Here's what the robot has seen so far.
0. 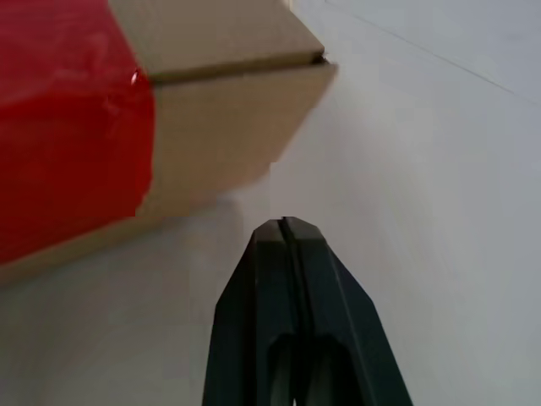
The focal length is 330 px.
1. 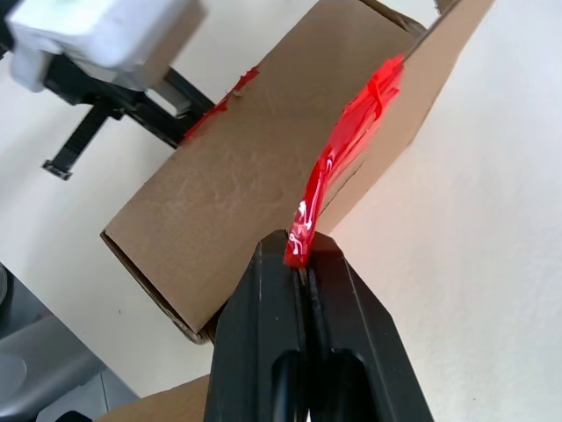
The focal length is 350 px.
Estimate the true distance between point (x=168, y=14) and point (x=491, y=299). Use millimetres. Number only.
195
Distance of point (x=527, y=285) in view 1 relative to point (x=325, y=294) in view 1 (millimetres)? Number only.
170
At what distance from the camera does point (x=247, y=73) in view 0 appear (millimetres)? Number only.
69
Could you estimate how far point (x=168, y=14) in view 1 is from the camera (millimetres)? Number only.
89
